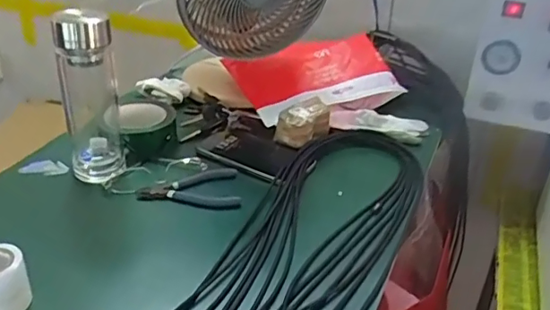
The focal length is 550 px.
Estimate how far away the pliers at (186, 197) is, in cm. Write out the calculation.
Edge pixels: (137, 197), (241, 198)
Real size parallel to the image plane ~ 13.2 cm
Apparent size = sqrt((241 - 137)**2 + (198 - 197)**2) = 104 px
Depth = focal length * real size / apparent size = 550 * 13.2 / 104 = 69.8 cm
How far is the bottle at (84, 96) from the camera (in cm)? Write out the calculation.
Edge pixels: (78, 8), (99, 184)
Real size parallel to the image plane ~ 21.9 cm
Apparent size = sqrt((99 - 78)**2 + (184 - 8)**2) = 177 px
Depth = focal length * real size / apparent size = 550 * 21.9 / 177 = 68.1 cm
